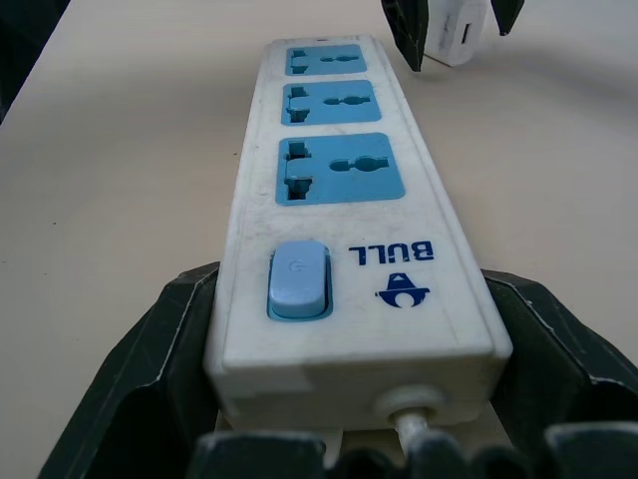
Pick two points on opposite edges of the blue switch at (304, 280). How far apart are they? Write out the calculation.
Actual size ≈ 1.1 cm
Edge pixels: (269, 280), (329, 280)
Apparent size = 329 − 269 = 60 px
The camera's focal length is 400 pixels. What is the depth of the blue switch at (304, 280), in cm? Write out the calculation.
Distance from the camera = focal length × actual size / apparent size = 400 × 1.1 / 60 = 7.3 cm
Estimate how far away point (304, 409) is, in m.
0.073
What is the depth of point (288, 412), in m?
0.074
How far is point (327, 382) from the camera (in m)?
0.068
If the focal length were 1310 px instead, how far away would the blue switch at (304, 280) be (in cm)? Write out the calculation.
Distance from the camera = focal length × actual size / apparent size = 1310 × 1.1 / 60 = 24.0 cm
